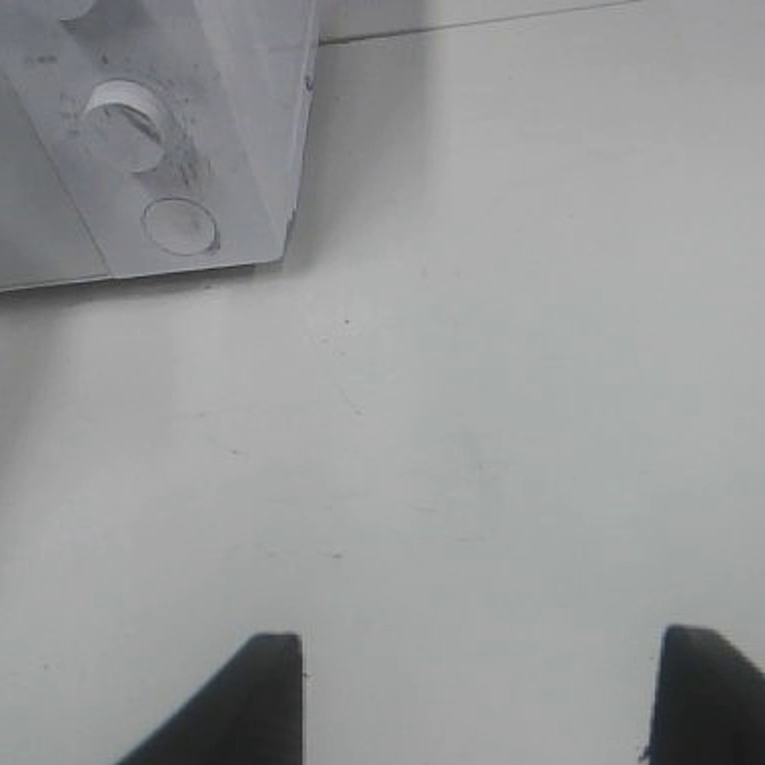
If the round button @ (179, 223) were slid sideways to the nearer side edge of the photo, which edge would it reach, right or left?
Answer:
Left.
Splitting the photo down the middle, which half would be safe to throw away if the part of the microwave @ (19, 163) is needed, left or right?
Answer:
Right.
